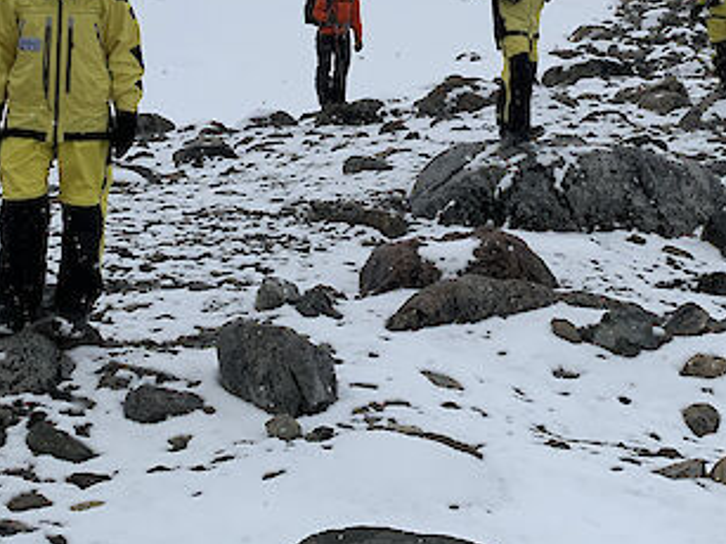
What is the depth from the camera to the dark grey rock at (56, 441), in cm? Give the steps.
Edge pixels: (24, 437), (96, 453)
Actual span across the view ≈ 31.2 cm
Span in pixels = √((96 − 24)² + (453 − 437)²) = 74 px
Focal length ≈ 1140 px
Distance = focal length × actual span / span in pixels = 1140 × 31.2 / 74 = 480.6 cm
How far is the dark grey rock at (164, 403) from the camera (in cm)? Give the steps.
Edge pixels: (122, 414), (203, 398)
Actual span across the view ≈ 38.2 cm
Span in pixels = √((203 − 122)² + (414 − 398)²) = 83 px
Distance = focal length × actual span / span in pixels = 1140 × 38.2 / 83 = 524.7 cm
